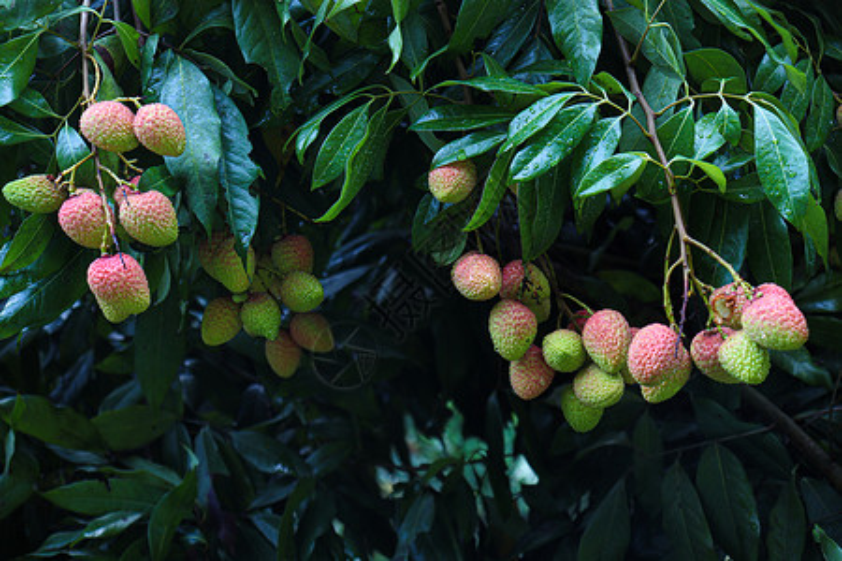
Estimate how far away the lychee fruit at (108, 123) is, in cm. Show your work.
Edge pixels: (79, 126), (133, 126)
Real size ≈ 3.2 cm
Apparent size = 133 − 79 = 54 px
Focal length ≈ 2240 px
Depth = focal length × real size / apparent size = 2240 × 3.2 / 54 = 132.7 cm
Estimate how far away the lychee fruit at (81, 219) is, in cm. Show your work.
Edge pixels: (87, 189), (87, 248)
Real size ≈ 3.5 cm
Apparent size = 248 − 189 = 59 px
Depth = focal length × real size / apparent size = 2240 × 3.5 / 59 = 132.9 cm
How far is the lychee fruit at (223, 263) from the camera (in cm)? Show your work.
Edge pixels: (200, 244), (252, 283)
Real size ≈ 4.0 cm
Apparent size = √((252 − 200)² + (283 − 244)²) = 65 px
Depth = focal length × real size / apparent size = 2240 × 4.0 / 65 = 137.8 cm
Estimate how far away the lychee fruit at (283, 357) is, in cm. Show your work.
Edge pixels: (267, 340), (294, 374)
Real size ≈ 2.9 cm
Apparent size = √((294 − 267)² + (374 − 340)²) = 43 px
Depth = focal length × real size / apparent size = 2240 × 2.9 / 43 = 151.1 cm
